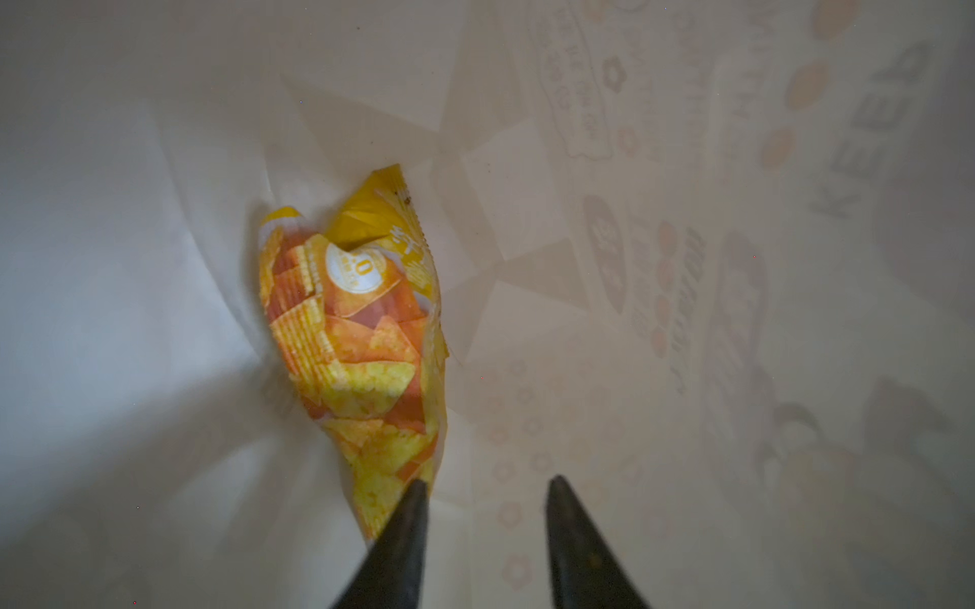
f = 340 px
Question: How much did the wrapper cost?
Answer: Can't tell from the photo.

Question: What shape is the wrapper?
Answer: It is crumpled and irregular, narrowing to a point towards the bottom.

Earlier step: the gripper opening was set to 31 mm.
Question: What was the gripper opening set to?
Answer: The gripper opening was set to 31 mm.

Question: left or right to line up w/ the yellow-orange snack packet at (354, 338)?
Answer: left

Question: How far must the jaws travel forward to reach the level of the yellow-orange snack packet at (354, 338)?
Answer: 5.4 cm

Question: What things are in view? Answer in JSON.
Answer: ["crumpled yellow-orange wrapper", "white surface with faint printed designs", "two dark gripper fingers"]

